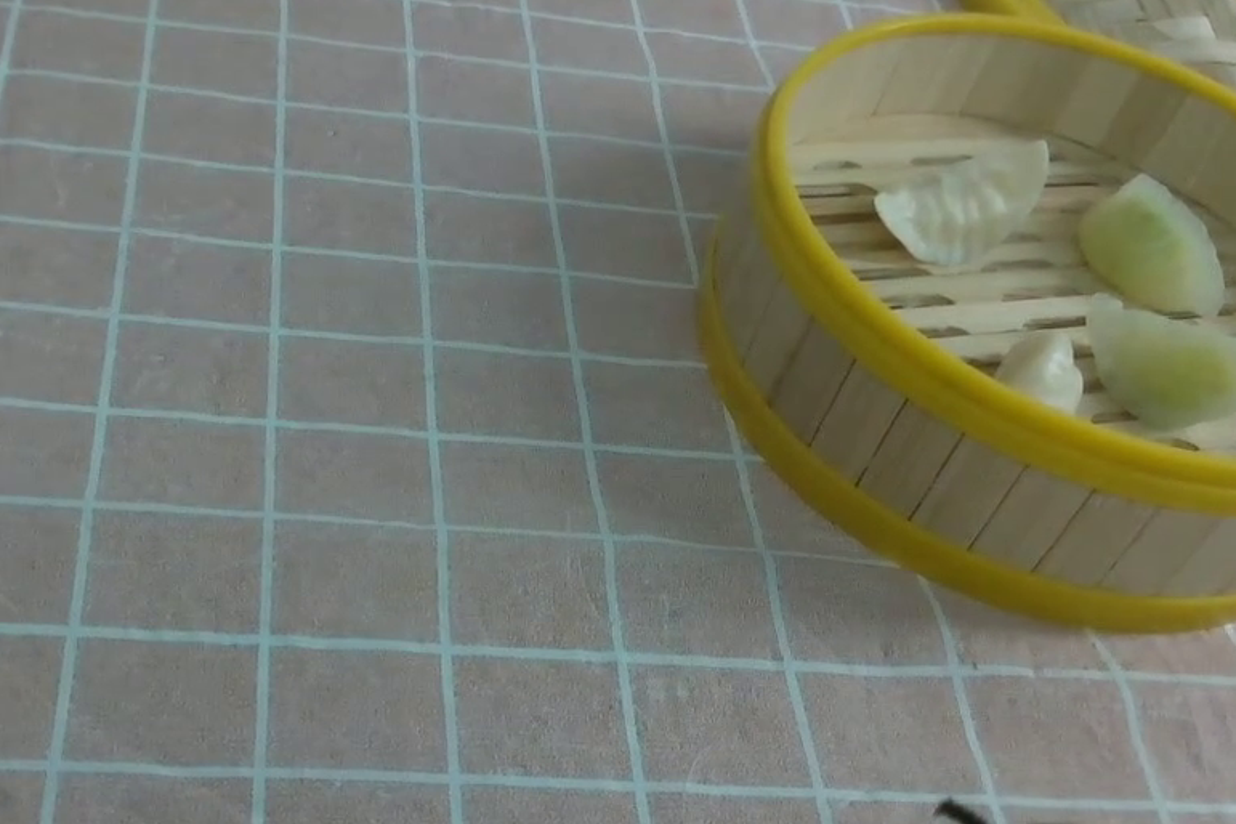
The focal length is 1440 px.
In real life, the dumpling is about 5 centimeters long.
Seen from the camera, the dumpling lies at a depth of 46 centimeters.
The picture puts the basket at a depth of 37 centimeters.
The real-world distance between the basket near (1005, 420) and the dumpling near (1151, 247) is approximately 13 centimeters.
